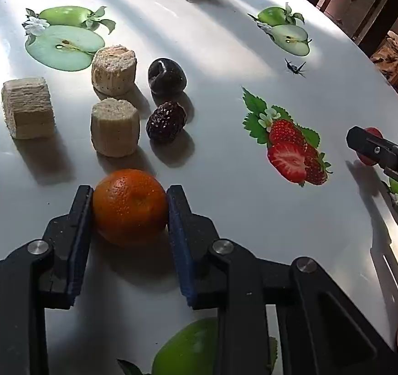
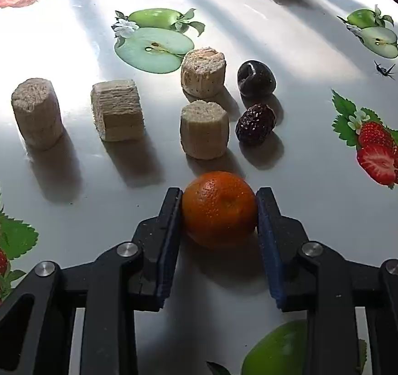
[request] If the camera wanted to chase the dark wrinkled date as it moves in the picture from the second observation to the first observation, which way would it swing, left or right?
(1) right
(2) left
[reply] 2
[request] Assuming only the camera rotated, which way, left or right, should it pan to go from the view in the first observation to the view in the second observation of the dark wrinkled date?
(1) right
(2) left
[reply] 2
